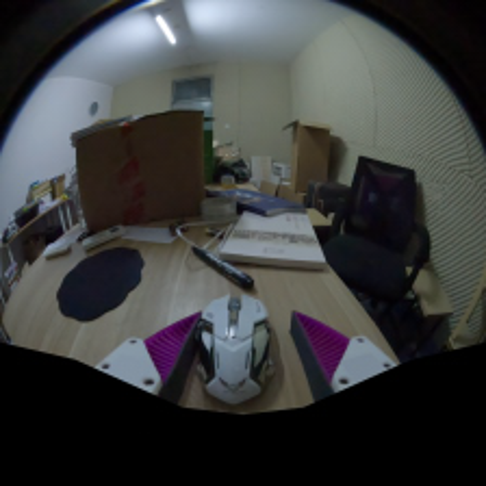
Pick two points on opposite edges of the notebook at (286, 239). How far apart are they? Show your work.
Physical size ≈ 17.4 cm
Edges: (229, 238), (318, 241)
Apparent size = √((318 − 229)² + (241 − 238)²) = 89 px
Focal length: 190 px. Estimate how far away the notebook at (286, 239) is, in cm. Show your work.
Depth = focal length × physical size ÷ apparent size = 190 × 17.4 ÷ 89 = 37.1 cm
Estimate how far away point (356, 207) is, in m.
1.03
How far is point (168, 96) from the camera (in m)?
2.76
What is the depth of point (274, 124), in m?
3.19
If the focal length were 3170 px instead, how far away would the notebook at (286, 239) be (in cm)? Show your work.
Depth = focal length × physical size ÷ apparent size = 3170 × 17.4 ÷ 89 = 619.8 cm
